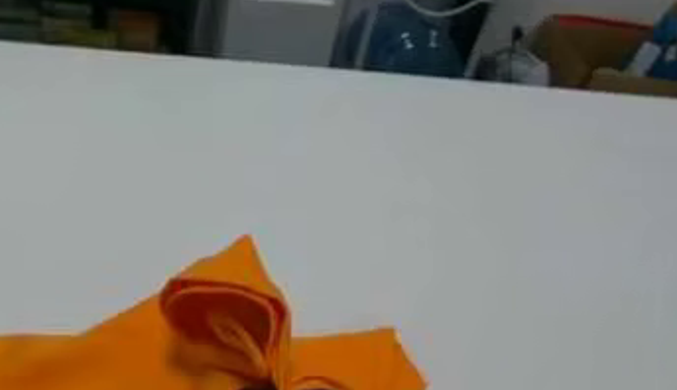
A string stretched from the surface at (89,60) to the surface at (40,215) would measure 21 cm.
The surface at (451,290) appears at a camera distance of 46 cm.
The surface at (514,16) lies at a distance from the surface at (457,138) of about 178 cm.
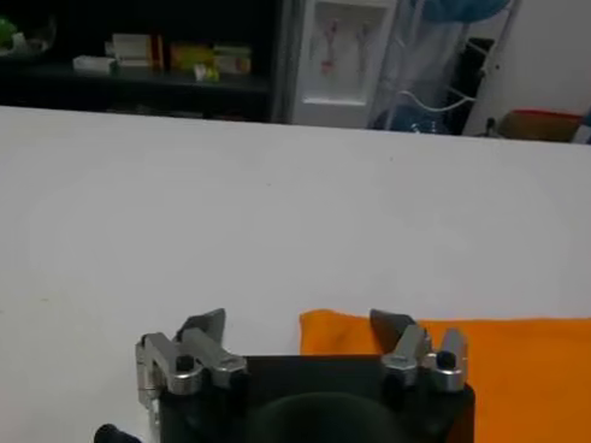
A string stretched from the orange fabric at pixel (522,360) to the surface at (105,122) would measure 39 cm.
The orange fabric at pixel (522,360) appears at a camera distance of 22 cm.
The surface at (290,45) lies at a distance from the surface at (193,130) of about 116 cm.
